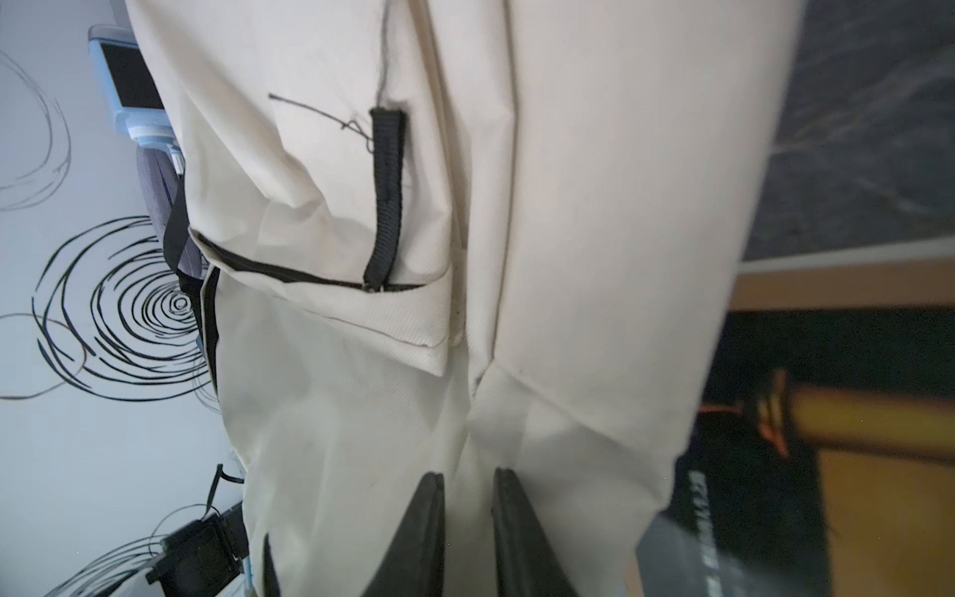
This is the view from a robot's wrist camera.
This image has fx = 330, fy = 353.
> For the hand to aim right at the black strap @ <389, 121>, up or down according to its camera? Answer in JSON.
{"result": "up"}
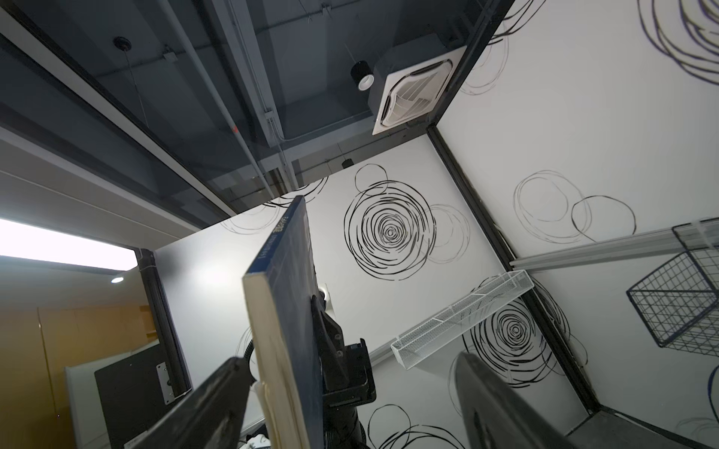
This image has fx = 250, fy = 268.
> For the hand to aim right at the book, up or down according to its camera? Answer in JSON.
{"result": "up"}
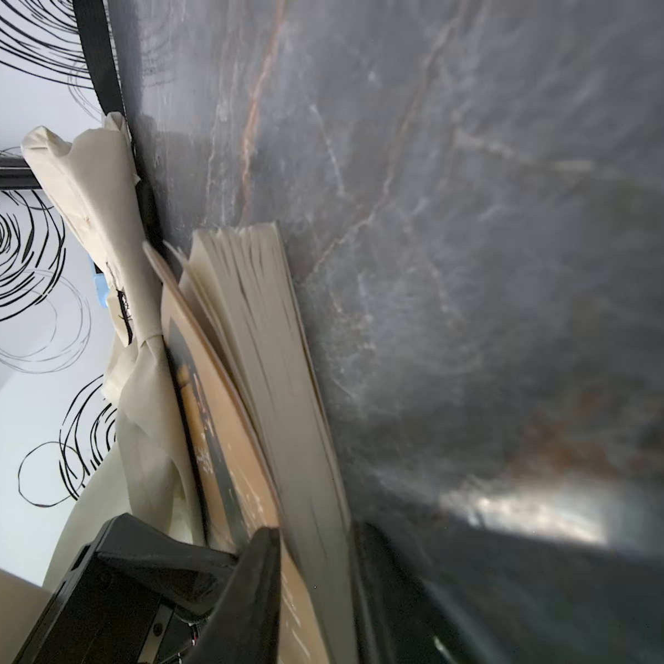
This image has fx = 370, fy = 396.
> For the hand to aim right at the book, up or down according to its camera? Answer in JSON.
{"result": "up"}
